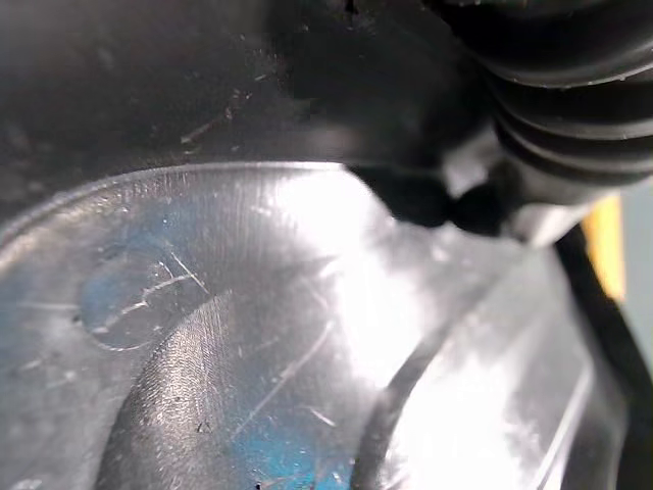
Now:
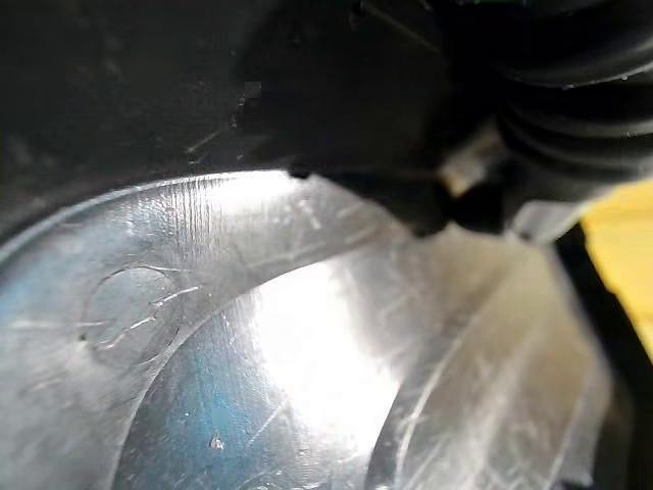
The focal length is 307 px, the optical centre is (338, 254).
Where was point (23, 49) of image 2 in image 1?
on the gripper
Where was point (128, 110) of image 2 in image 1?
on the gripper
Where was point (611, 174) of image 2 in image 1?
on the gripper
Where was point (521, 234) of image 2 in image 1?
on the gripper
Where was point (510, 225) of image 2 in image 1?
on the gripper
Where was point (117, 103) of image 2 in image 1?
on the gripper
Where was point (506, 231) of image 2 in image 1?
on the gripper
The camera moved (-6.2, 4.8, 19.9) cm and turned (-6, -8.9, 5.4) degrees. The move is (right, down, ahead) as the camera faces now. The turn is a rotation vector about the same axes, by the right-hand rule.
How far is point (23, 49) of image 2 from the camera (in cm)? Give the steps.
Match in image 1: it moves with the camera, so can't triangulate
Estimated depth: about 3.8 cm
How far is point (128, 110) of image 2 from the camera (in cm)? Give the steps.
Match in image 1: it moves with the camera, so can't triangulate
Estimated depth: about 5.5 cm
